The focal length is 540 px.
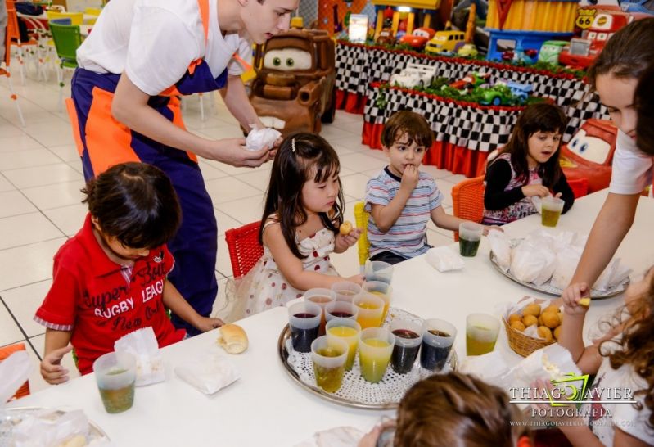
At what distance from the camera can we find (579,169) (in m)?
3.75

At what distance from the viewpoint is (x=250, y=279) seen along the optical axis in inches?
79.0

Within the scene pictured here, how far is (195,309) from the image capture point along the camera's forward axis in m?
2.31

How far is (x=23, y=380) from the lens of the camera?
1081mm

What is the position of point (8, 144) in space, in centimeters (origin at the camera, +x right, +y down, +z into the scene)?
(-325, -81, 547)

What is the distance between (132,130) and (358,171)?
11.4 ft

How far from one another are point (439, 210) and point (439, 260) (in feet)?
2.35

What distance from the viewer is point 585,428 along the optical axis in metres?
1.17

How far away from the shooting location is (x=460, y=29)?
708cm

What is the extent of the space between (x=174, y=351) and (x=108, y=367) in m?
0.21

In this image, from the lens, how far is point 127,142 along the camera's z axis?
189cm

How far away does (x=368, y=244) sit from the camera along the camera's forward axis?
240 cm

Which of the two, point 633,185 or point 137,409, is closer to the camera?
point 137,409

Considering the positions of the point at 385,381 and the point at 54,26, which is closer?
the point at 385,381

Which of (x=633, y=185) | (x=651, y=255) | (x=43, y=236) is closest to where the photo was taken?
(x=633, y=185)

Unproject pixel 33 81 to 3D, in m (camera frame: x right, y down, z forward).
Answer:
(-4.64, -2.25, 8.48)

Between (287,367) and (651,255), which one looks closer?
(287,367)

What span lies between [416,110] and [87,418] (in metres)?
4.69

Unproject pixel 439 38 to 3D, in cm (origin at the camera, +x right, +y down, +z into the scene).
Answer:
(137, -225, 649)

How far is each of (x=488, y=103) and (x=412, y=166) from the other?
9.35 feet

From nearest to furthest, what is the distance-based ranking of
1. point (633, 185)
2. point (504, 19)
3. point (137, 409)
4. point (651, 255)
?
point (137, 409)
point (633, 185)
point (651, 255)
point (504, 19)

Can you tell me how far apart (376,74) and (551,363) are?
6.31m

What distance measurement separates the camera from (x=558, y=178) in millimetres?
2609
